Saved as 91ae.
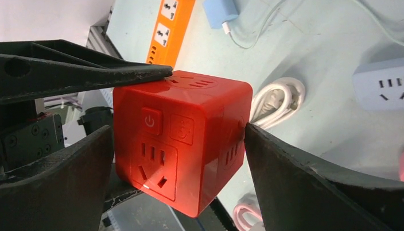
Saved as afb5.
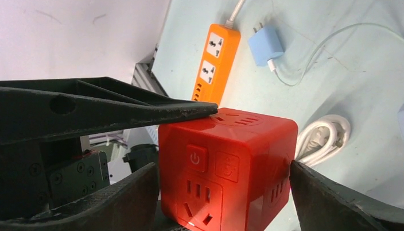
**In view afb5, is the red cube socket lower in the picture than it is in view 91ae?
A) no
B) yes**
B) yes

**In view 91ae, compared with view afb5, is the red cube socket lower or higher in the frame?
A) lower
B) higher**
B) higher

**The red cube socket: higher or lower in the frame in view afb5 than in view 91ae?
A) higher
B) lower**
B) lower

